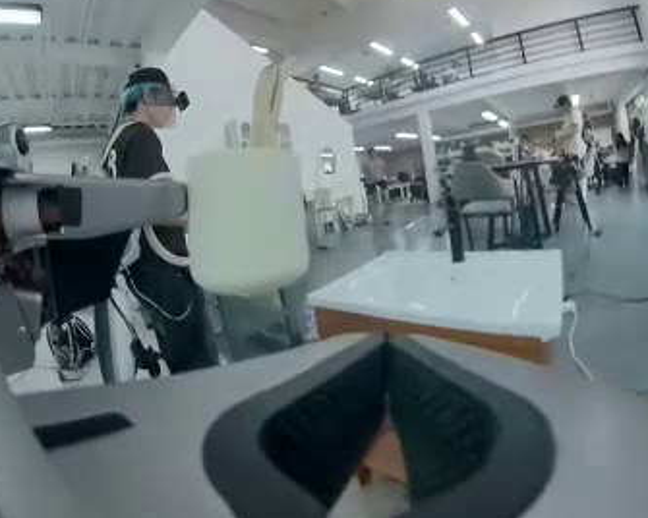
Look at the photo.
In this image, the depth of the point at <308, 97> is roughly 4.77 metres.
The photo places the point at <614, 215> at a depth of 2.27 metres.
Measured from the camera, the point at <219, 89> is 3.60 metres away.
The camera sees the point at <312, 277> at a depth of 2.68 metres.
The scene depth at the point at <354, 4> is 6.46 metres.
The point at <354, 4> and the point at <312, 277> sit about 8.41 metres from each other.
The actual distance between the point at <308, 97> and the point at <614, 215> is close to 5.08 metres.
